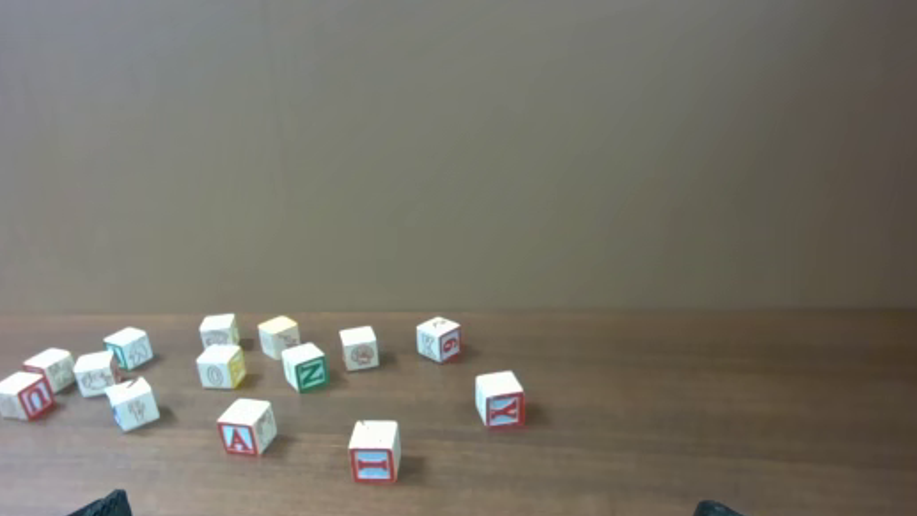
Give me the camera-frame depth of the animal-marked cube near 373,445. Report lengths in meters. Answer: Its depth is about 0.377 m.
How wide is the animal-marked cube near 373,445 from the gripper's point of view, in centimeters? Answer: Something like 3.3 cm.
